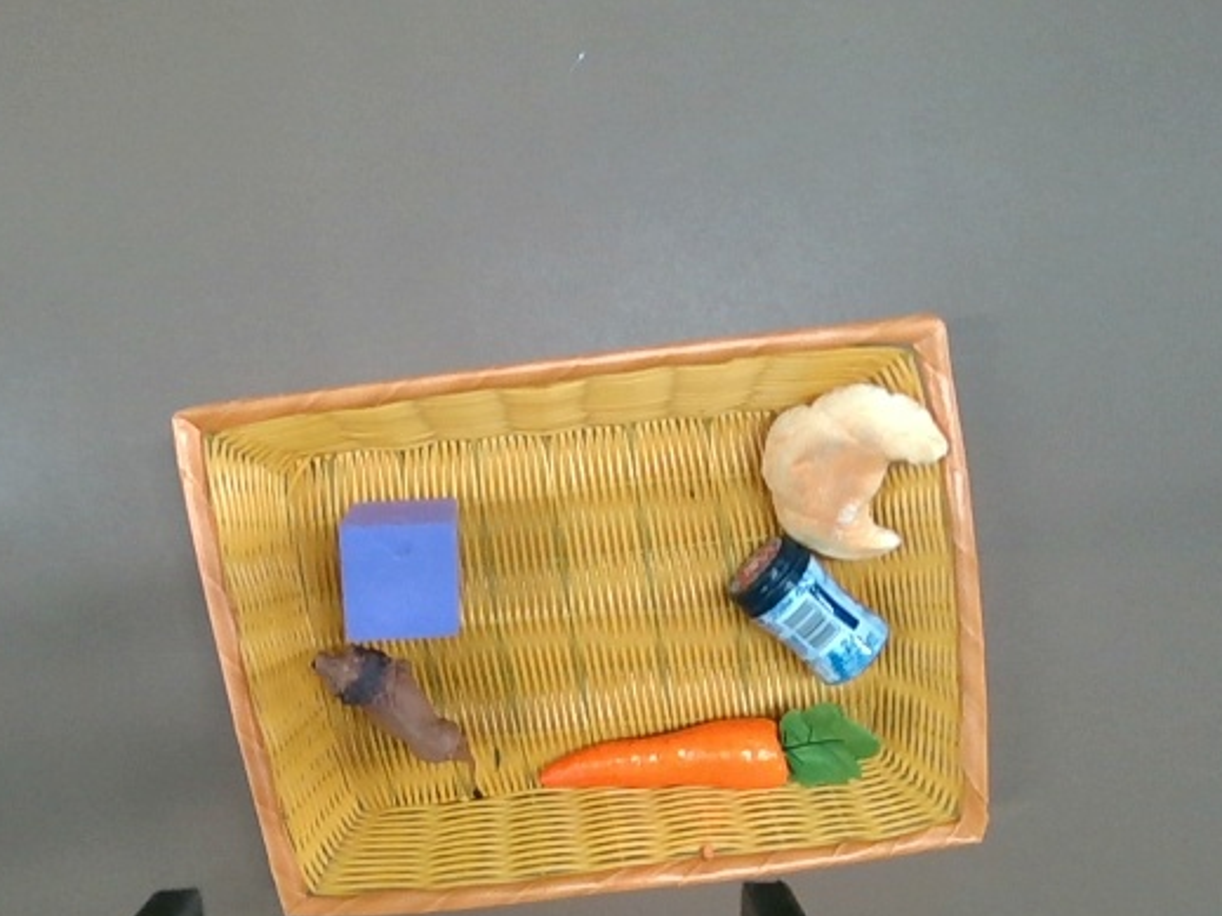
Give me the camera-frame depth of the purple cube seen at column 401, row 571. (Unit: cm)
47.2cm
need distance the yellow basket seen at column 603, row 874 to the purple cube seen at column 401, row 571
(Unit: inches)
7.9in
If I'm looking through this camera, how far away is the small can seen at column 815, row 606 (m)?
0.487m
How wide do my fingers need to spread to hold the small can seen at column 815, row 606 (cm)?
4.3cm
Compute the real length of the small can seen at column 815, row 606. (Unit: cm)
8.5cm
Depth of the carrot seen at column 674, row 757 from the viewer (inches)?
20.7in
